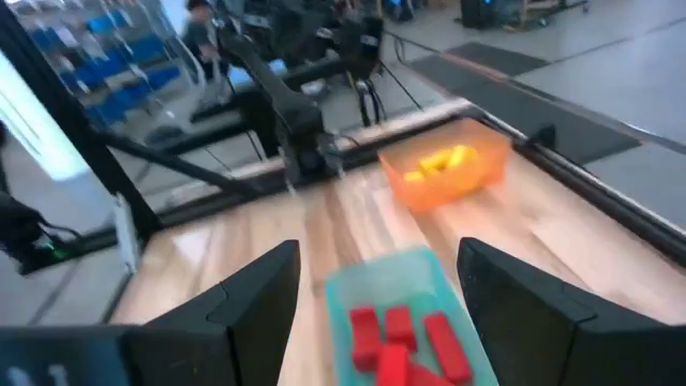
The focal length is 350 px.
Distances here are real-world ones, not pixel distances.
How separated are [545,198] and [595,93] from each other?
2.774 metres

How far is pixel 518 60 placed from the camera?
356.7 centimetres

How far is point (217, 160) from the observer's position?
3.371 feet

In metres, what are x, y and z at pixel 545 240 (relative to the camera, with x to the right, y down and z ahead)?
(0.253, 0.059, 0.443)

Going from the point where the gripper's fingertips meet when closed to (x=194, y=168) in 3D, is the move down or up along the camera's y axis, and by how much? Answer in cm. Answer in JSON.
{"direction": "up", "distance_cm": 7.0}

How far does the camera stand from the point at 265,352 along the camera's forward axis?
75 mm

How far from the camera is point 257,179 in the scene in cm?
77.8

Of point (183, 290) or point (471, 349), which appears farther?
point (183, 290)

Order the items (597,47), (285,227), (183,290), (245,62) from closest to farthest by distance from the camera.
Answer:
(183,290) < (285,227) < (245,62) < (597,47)

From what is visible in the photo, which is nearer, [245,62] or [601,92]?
[245,62]

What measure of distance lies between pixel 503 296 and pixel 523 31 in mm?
5242

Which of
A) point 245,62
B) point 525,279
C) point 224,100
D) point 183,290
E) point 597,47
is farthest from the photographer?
point 597,47

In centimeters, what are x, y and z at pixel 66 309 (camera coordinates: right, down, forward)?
(-48.8, 19.8, 59.0)

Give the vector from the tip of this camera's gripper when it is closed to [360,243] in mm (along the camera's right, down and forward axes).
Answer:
(7, 57, 425)

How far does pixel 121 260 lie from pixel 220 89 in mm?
877

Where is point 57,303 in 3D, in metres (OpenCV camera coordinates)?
(-0.524, 0.196, 0.613)

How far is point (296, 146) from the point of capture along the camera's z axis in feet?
2.225

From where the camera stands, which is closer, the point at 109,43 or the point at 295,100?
the point at 295,100

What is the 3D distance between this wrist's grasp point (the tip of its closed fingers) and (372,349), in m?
0.279

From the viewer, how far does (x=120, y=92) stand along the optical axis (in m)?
3.584

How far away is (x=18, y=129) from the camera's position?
2.897 meters

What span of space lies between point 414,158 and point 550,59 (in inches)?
139.64

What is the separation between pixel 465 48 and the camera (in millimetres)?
4288

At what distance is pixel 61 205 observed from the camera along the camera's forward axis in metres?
2.633

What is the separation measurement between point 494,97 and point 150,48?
3.536 m

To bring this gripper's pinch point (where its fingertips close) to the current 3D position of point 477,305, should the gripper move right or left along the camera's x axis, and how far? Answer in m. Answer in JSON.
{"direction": "right", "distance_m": 0.023}

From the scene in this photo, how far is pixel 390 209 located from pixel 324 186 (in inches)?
7.15
